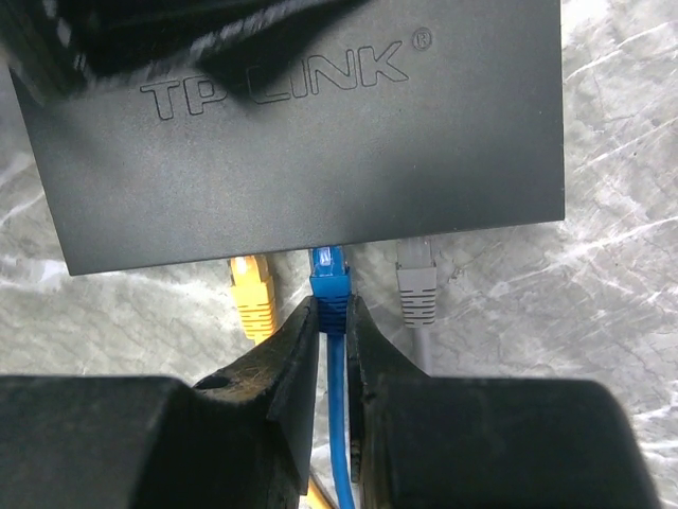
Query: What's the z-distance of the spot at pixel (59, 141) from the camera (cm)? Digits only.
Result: 12.9
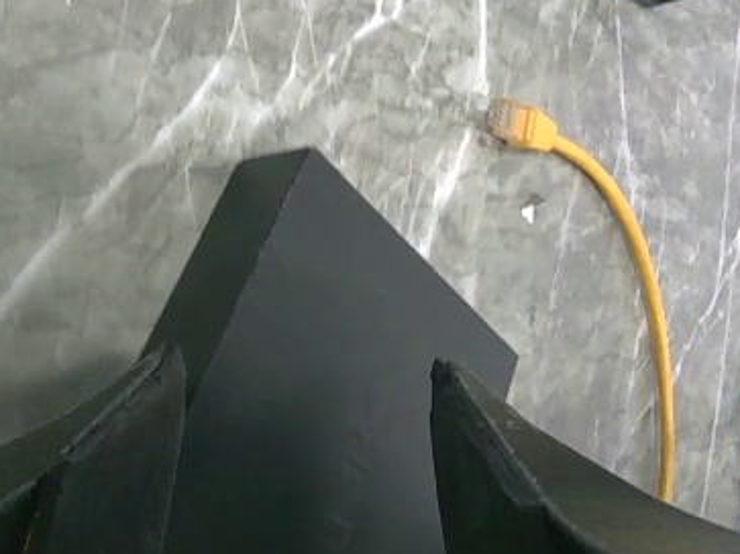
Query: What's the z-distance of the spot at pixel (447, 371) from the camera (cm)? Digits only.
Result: 13.8
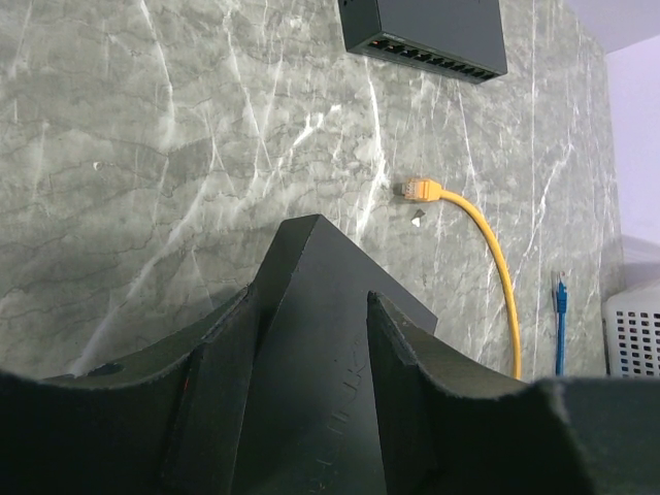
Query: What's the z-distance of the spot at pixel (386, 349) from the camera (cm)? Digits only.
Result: 10.3
